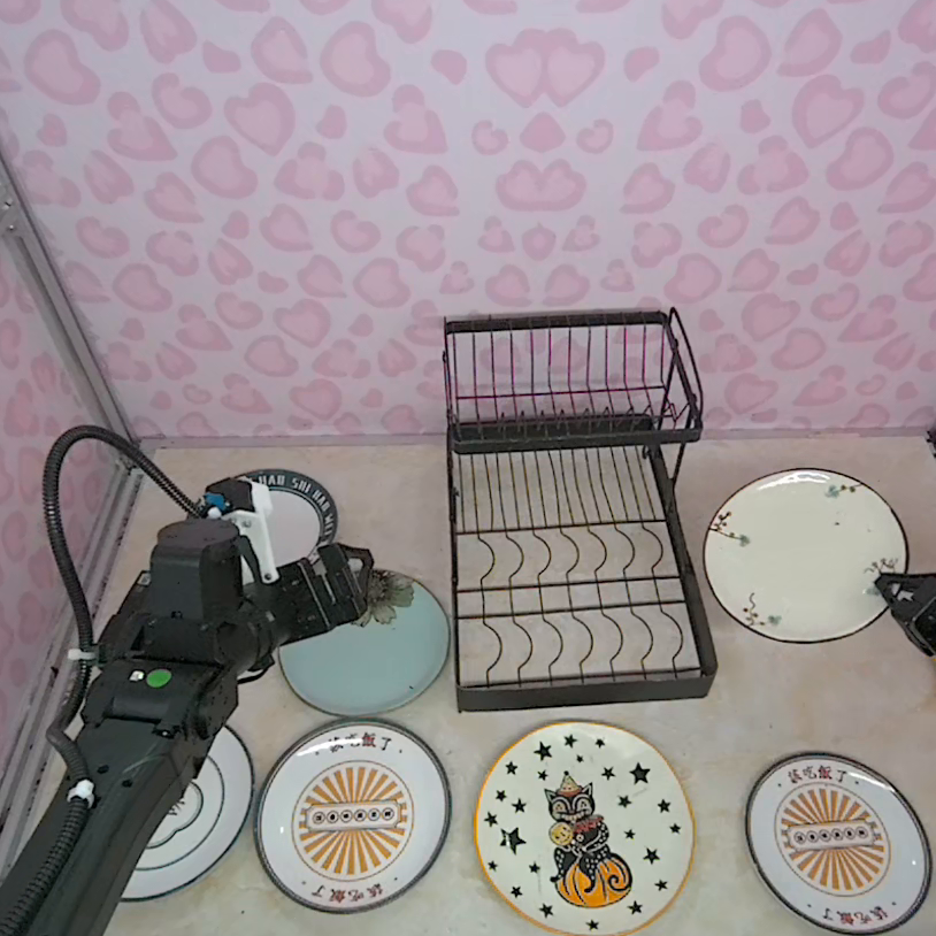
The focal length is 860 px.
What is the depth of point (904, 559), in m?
0.850
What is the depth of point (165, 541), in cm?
60.6
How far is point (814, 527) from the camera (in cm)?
92.2
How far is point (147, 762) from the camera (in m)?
0.516
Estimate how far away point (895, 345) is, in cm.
114.8
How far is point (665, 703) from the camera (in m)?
0.957
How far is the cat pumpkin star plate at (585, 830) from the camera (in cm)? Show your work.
Opposite edges: (475, 811), (695, 848)
Real size ≈ 22.1 cm
Size in the image = √((695 - 475)² + (848 - 811)²) = 223 px
Depth = focal length · real size / size in the image = 860 · 22.1 / 223 = 85.2 cm
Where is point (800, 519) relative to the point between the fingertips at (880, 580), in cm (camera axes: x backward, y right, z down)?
-7.7, -5.1, -6.0
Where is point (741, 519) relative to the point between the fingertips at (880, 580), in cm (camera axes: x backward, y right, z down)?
-8.1, -11.4, -6.0
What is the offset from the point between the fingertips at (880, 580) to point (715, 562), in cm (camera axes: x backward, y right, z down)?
-6.8, -14.5, -1.3
